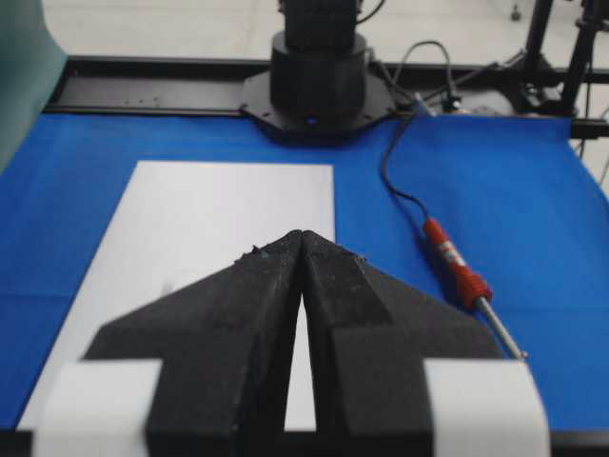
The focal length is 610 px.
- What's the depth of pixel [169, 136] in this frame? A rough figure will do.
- ~64 cm
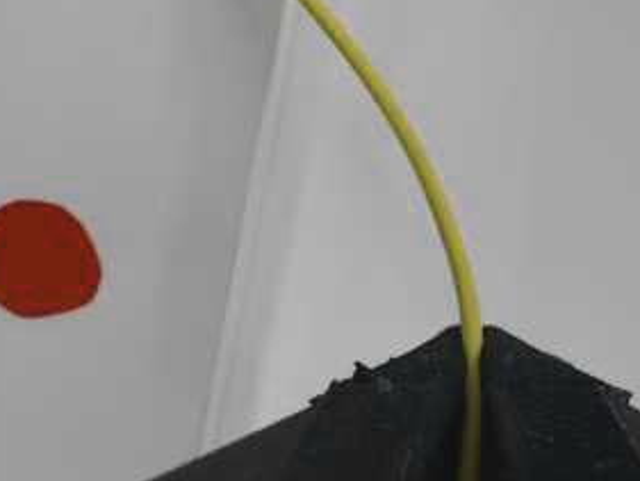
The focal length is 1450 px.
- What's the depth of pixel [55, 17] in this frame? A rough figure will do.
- ~19 cm
